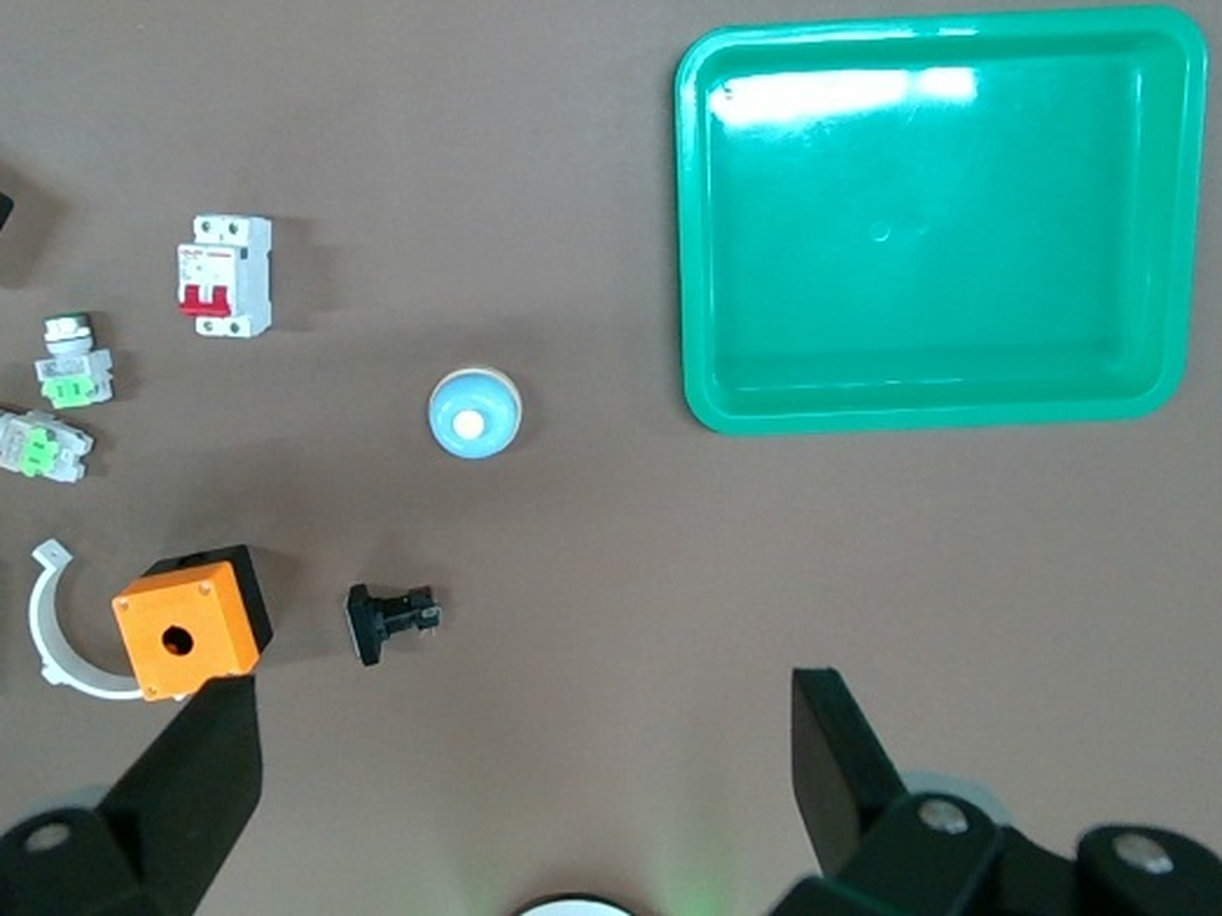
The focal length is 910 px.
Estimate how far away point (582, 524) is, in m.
0.656
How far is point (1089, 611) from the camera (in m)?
0.659
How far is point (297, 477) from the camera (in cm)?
65.4
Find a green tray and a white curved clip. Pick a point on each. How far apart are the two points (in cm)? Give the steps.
Green tray: at (940, 209), depth: about 60.7 cm
White curved clip: at (61, 669), depth: about 66.6 cm
Difference across the image: about 71.0 cm
Depth difference = 66.6 - 60.7 = 5.9 cm
Total distance = sqrt(difference across the image^2 + depth difference^2) = sqrt(71.0^2 + 5.9^2) = 71.2 cm
